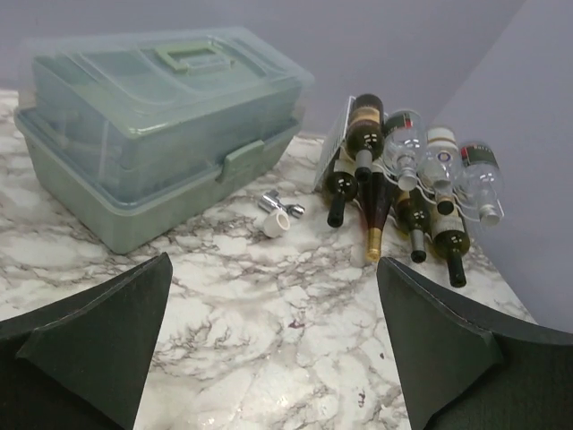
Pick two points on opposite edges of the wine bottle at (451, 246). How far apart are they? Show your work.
Real size ≈ 6.9 cm
Edge pixels: (435, 247), (469, 245)
Size in pixels = √((469 - 435)² + (247 - 245)²) = 34 px
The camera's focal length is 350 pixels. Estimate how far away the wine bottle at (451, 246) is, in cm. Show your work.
Depth = focal length × real size / size in pixels = 350 × 6.9 / 34 = 71.0 cm
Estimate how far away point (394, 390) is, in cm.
51.3
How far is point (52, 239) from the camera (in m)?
0.463
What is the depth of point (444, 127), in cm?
78.3
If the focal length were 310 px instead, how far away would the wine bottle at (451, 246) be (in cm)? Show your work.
Depth = focal length × real size / size in pixels = 310 × 6.9 / 34 = 62.9 cm
